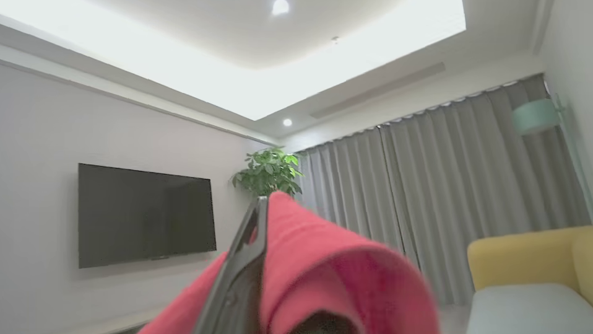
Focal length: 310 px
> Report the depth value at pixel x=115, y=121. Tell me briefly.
Roughly 2.35 m.
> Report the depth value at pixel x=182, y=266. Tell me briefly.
Roughly 2.50 m.
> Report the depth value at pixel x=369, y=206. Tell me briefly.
Roughly 3.59 m.
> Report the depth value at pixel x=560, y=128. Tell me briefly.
Roughly 2.85 m.
